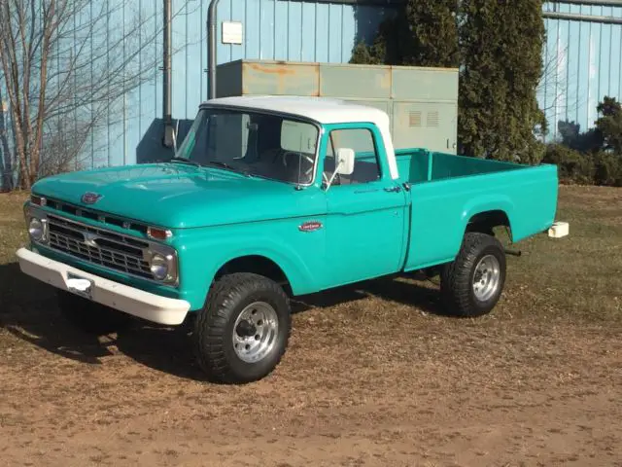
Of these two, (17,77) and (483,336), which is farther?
(17,77)

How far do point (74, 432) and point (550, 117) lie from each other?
46.5 feet

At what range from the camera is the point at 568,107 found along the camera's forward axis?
58.1 feet

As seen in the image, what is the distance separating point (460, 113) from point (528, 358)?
8.76 m

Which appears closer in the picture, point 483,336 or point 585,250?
point 483,336

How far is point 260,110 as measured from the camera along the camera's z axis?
6.87 metres

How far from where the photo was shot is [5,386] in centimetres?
588

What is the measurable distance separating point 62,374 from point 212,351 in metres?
1.14

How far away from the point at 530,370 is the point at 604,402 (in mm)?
691

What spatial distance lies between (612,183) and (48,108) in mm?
10128

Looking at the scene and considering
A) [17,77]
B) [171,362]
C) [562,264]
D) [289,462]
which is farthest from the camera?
[17,77]

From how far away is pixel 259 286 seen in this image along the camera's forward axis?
593 centimetres

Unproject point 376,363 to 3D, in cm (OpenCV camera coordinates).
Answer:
(48, 94, 664)

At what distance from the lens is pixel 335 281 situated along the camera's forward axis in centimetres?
663

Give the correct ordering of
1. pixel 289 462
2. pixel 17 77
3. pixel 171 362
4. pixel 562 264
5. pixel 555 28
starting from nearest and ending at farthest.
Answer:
pixel 289 462, pixel 171 362, pixel 562 264, pixel 17 77, pixel 555 28

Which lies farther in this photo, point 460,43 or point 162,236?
point 460,43

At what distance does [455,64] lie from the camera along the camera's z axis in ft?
49.0

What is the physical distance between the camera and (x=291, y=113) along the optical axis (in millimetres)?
6699

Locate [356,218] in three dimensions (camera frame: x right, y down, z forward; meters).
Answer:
(0.33, -0.11, 6.62)

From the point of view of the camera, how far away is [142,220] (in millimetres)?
5617

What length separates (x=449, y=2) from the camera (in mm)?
14734

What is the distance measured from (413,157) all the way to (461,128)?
612 centimetres

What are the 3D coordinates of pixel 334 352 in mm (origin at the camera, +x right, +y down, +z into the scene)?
(179, 893, 6875)
